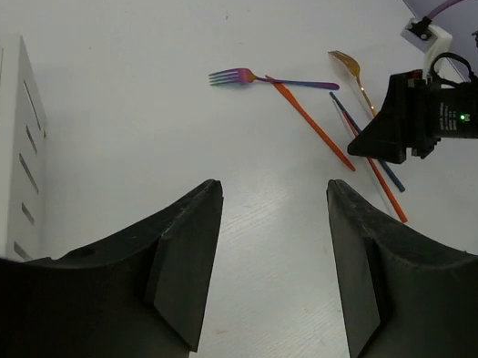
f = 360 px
Operator: Is the purple fork near (x=235, y=75) positioned to the left or right of the gripper in this frame?
Robot: For the purple fork near (x=235, y=75), it's left.
Operator: Compute the distance along the gripper's forward axis from the finger tips to the purple fork near (x=235, y=75).
Robot: About 30 centimetres, forward only.
